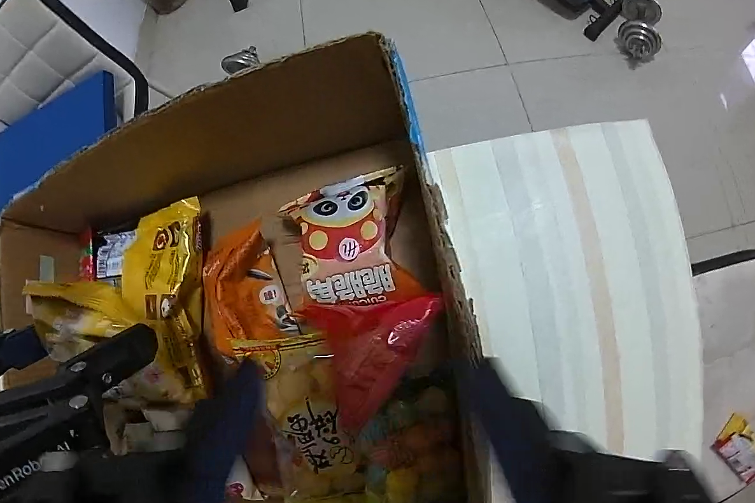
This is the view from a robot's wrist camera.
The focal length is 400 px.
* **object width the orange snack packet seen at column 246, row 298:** 4.9 cm
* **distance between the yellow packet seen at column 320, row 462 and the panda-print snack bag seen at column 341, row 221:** 13.4 cm
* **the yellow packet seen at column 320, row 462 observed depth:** 19.9 cm
